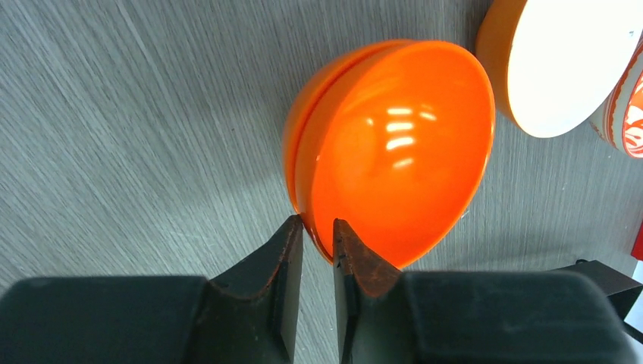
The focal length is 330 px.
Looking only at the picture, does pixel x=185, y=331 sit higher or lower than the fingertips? In the picture, pixel x=185, y=331 appears lower than the fingertips.
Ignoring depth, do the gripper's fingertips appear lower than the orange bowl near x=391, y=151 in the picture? Yes.
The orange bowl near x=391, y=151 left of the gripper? no
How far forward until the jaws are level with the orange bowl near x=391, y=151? Around 5.6 centimetres to go.
